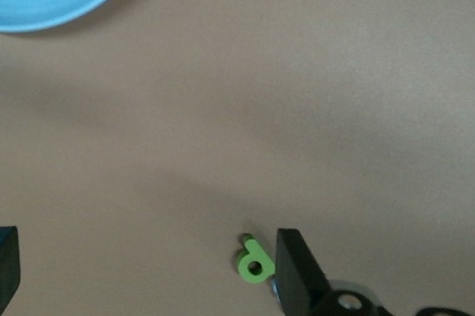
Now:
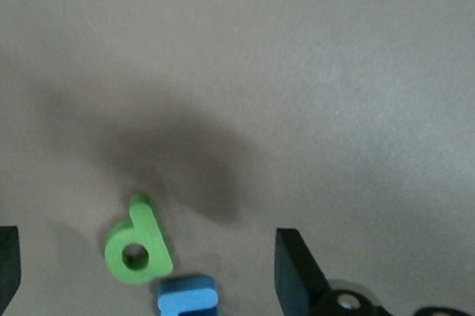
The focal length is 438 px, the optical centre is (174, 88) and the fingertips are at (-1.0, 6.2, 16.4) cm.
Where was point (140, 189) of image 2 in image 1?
[246, 232]
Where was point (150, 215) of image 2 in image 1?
[256, 244]
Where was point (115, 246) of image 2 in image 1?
[243, 265]
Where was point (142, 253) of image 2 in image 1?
[258, 266]
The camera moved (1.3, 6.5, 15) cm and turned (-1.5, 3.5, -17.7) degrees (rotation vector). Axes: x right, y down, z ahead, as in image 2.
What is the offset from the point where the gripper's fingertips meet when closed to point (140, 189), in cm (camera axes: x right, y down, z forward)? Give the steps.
Match in image 1: (246, 232)
Lens distortion: small
Corrected for the turn = (246, 232) rotated by (1.5, -3.5, 17.7) degrees = (174, 230)
Shift in y = 230 − 189 = 41 px
Pixels from centre = 230 − 88 = 142 px
Depth = (focal length × move down − pixels from centre × move ahead) ÷ shift = (438 × 6.5 − 142 × 15) ÷ 41 = (2847 − 2130) ÷ 41 = 717 ÷ 41 = 17.5 cm
Right of the camera = (x − centre x) × depth ÷ focal length = (140 − 174) × 17.5 ÷ 438 = -1.4 cm
Down from the camera = (y − centre y) × depth ÷ focal length = (189 − 88) × 17.5 ÷ 438 = 4.0 cm
Offset = (right, down, depth) − fingertips = (-1.4, 4.0, 17.5) − (-1.0, 6.2, 16.4) = (-0.4, -2.2, 1.1) cm
Between the fingers? no
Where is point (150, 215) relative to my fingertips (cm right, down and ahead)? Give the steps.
Match in image 1: (256, 244)
Lens distortion: small
Corrected for the turn = (256, 244) rotated by (1.5, -3.5, 17.7) degrees = (180, 244)
Shift in x = 180 − 150 = 30 px
Pixels from centre = 180 − 174 = 6 px
Depth = (focal length × move right − pixels from centre × move ahead) ÷ shift = (438 × 1.3 − 6 × 15) ÷ 30 = (569.4 − 90) ÷ 30 = 479.4 ÷ 30 = 16.0 cm
Right of the camera = (x − centre x) × depth ÷ focal length = (150 − 174) × 16.0 ÷ 438 = -0.9 cm
Down from the camera = (y − centre y) × depth ÷ focal length = (215 − 88) × 16.0 ÷ 438 = 4.6 cm
Offset = (right, down, depth) − fingertips = (-0.9, 4.6, 16.0) − (-1.0, 6.2, 16.4) = (0.1, -1.6, -0.4) cm
Between the fingers? maybe
